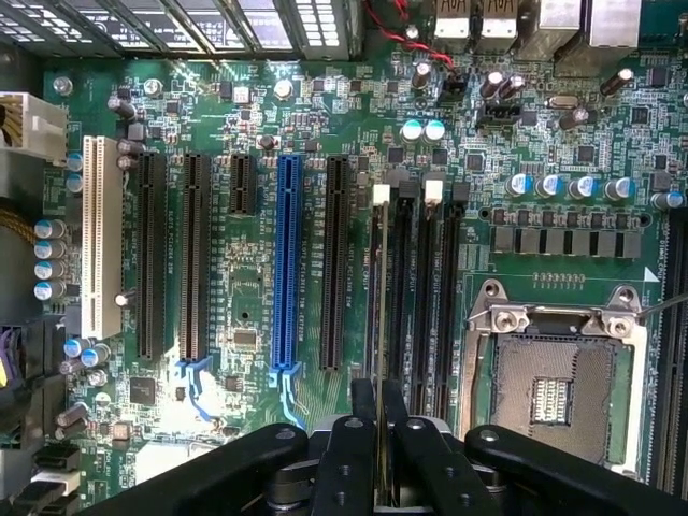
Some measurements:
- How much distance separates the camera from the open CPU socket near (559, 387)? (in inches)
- It's roughly 7.1 in from the lens.
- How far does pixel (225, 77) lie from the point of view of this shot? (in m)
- Maybe 0.184 m.
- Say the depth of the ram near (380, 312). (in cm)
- Roughly 18.0 cm from the viewpoint.
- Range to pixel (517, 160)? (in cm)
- 17.8 cm from the camera.
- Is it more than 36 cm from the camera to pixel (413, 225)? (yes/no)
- no
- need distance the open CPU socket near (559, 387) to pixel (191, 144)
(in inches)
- They're about 7.5 in apart.
